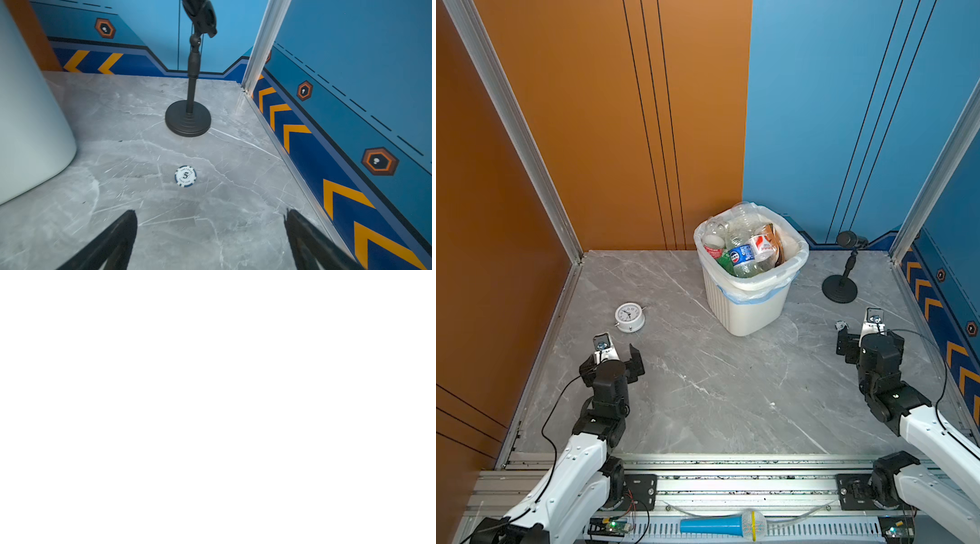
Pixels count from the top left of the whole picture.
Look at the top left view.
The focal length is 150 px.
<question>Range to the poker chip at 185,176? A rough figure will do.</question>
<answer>28 centimeters from the camera.</answer>
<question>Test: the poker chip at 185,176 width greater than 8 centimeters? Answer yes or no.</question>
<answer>No</answer>
